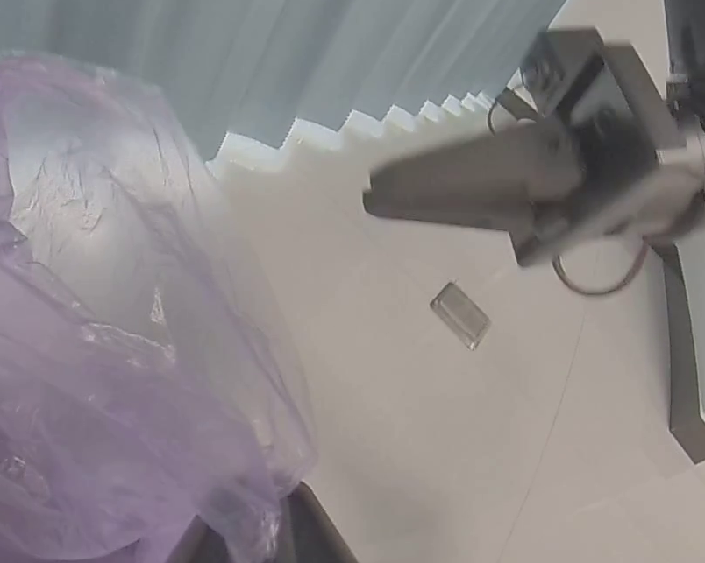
(1) Is the gap between the camera and the spot at x=324, y=426 smaller than 80 cm? Answer yes or no.
Solution: yes
(2) The spot at x=457, y=540 and the spot at x=414, y=36: distance?
Solution: 91.6 cm
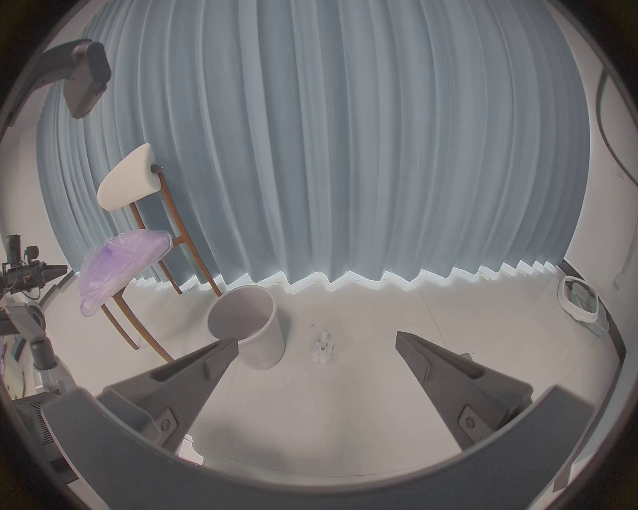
(3) The spot at x=457, y=127 and the spot at x=454, y=224: distance?
Solution: 41.5 cm
